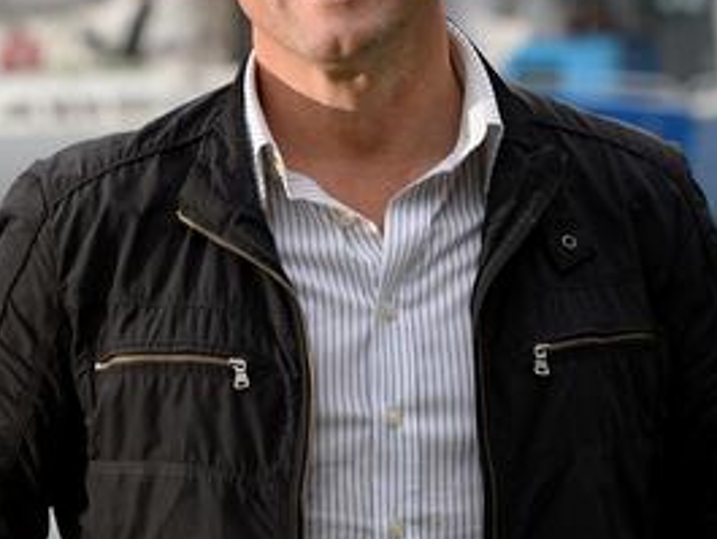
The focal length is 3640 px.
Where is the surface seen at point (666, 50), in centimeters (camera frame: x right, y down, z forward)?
(258, -183, 3073)

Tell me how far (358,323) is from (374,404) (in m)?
0.07

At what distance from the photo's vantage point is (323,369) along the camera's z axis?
9.55ft

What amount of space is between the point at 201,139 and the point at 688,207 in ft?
1.38

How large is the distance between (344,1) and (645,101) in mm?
26124

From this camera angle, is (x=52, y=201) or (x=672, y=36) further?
(x=672, y=36)

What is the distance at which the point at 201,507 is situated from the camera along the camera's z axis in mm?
2898

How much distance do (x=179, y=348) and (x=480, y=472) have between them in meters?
0.26

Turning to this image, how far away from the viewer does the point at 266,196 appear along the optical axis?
2.95 meters

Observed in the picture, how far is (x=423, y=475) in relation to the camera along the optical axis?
9.54 feet

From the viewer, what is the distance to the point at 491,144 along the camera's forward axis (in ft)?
9.84

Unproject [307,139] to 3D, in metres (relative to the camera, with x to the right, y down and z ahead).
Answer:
(-0.04, -0.11, 3.00)

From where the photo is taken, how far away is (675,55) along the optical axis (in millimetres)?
30658

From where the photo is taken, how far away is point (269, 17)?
2.96m

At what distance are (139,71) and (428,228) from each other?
105 feet

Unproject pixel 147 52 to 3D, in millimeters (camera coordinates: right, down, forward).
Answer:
(-2126, -2183, 36721)

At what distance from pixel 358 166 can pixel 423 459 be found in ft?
0.83

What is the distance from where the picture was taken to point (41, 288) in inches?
117

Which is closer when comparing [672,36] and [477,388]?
[477,388]

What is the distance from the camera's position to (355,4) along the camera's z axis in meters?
2.93
